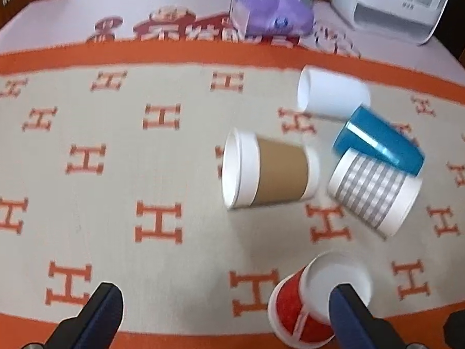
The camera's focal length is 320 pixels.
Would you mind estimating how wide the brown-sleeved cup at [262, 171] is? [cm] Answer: 6.3
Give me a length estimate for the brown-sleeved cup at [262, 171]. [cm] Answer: 10.2
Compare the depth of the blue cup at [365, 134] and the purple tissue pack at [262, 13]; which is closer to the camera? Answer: blue cup
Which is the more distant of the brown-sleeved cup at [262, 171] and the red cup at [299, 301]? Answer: brown-sleeved cup
